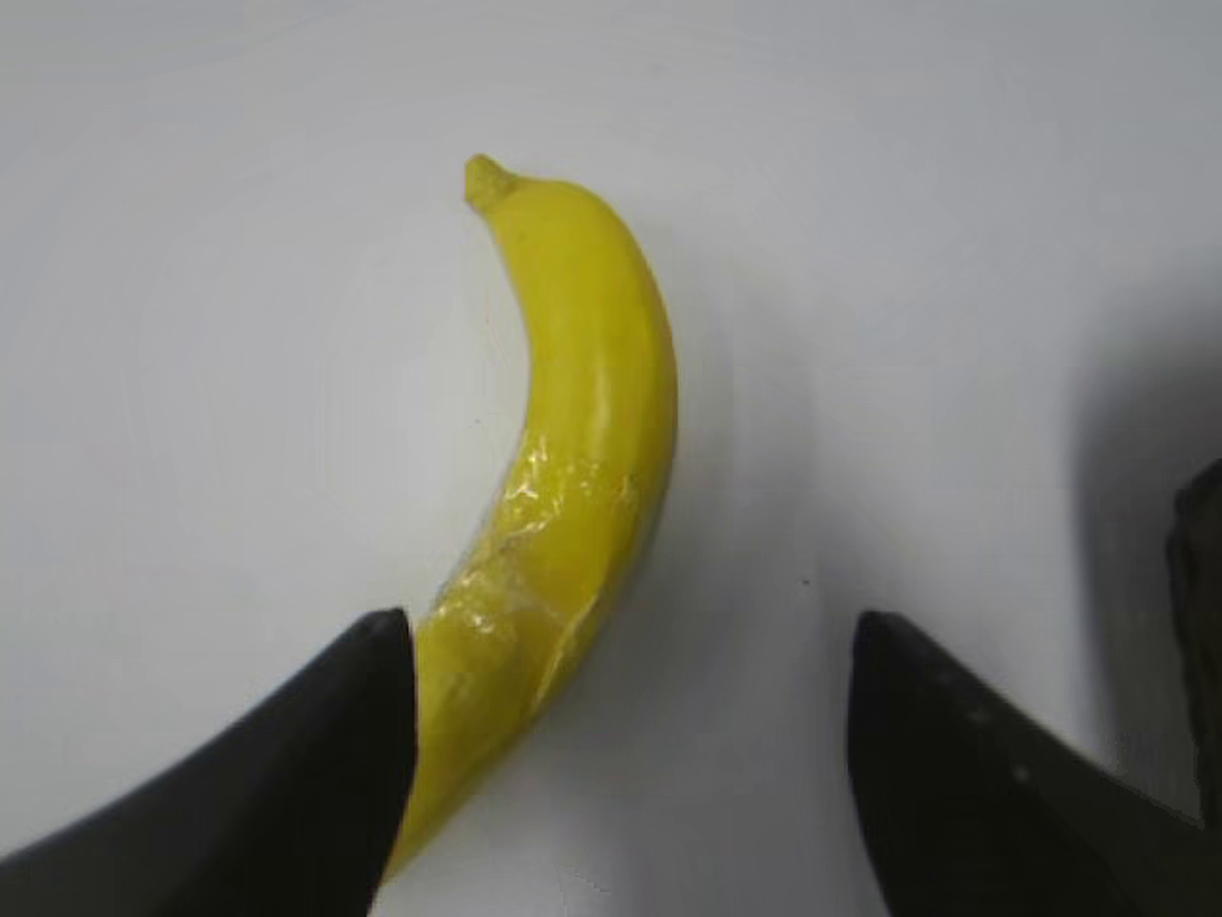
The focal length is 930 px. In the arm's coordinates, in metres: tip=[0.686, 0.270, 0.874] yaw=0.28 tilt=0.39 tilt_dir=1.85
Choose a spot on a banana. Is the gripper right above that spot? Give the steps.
Banana: at (562, 476)
Spot straight below the gripper: (626, 576)
Error right in the picture ≈ -0.015 m
Error up in the picture ≈ 0.025 m
Picture right, in the arm's axes = (cos(yaw), sin(yaw)) = (cos(0.28), sin(0.28)) = (0.961, 0.276)
Picture up, in the arm's axes = (-sin(yaw), cos(yaw)) = (-0.276, 0.961)
Move = error right × picture right + error up × picture up = -0.015 × (0.961, 0.276) + 0.025 × (-0.276, 0.961) = (-0.021, 0.020) m
New position = tip + move = (0.686, 0.270) + (-0.021, 0.020) = (0.665, 0.290) m
Distance to move = √((-0.021)² + 0.020²) = 0.029 m
Lined up (within 0.02 m)? 0.029 ≥ 0.02, so no
